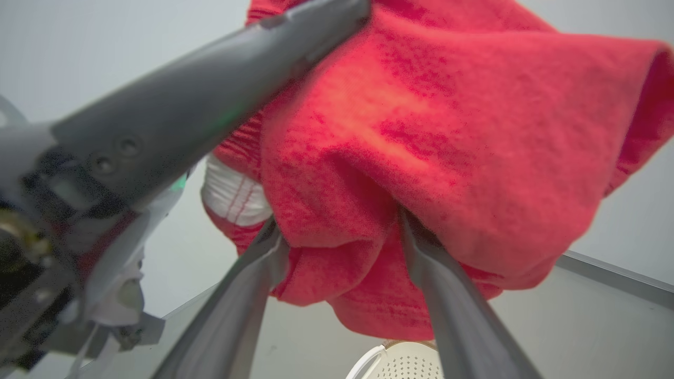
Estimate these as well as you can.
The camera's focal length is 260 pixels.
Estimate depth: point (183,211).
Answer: about 63.2 centimeters
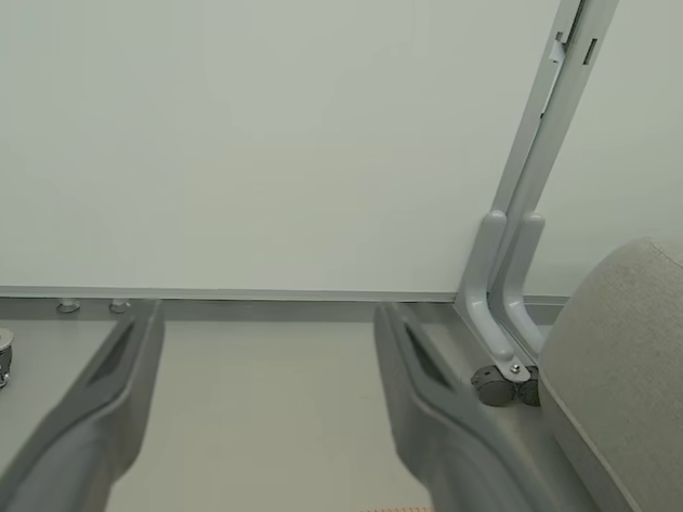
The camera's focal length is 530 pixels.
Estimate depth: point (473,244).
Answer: about 96.6 centimeters
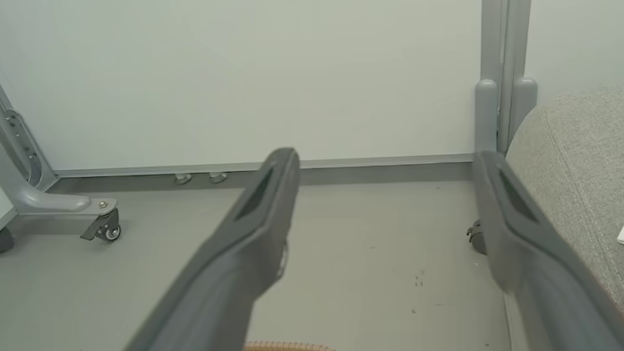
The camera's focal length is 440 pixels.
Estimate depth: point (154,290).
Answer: about 85.3 centimeters
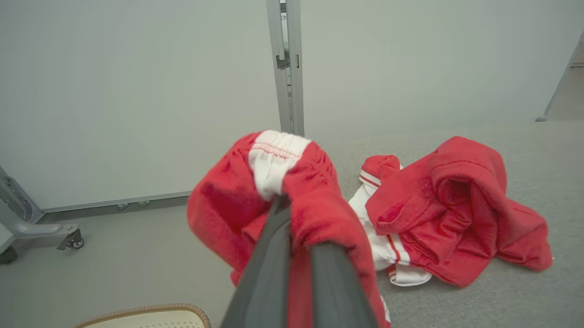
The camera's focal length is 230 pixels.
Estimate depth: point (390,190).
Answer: about 25.8 centimeters
